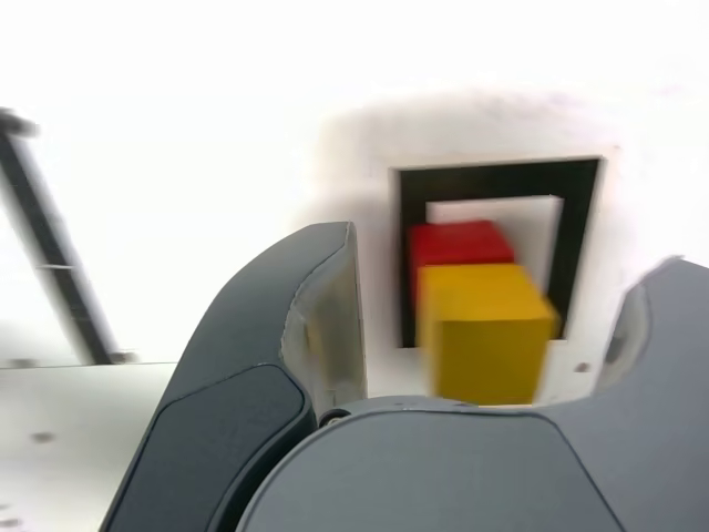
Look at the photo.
Q1. Which object has the greater depth, the yellow cube at (x=484, y=330) or the red cube at (x=460, y=244)?
A1. The red cube

Q2. Depth check: is point (x=143, y=471) in front of point (x=422, y=191) from the camera's point of view? Answer yes or no.
A2. Yes

Q3. What is the distance between the camera and point (x=172, y=181) in meters?
A3. About 0.206m

Q4. I'm wondering how far the yellow cube at (x=484, y=330) is from the red cube at (x=460, y=244). (in meters)
A4. About 0.056m

Q5. Please compute the straight-line distance between point (x=280, y=105) and point (x=172, y=181). (in meters)
A5. About 0.064m

Q6. Quick check: how far is point (x=143, y=471) from point (x=422, y=191) in meters?
A6. About 0.172m

Q7. I need the actual distance from point (x=413, y=151) to point (x=469, y=157), not the on-screen one. (in meters)
A7. About 0.026m

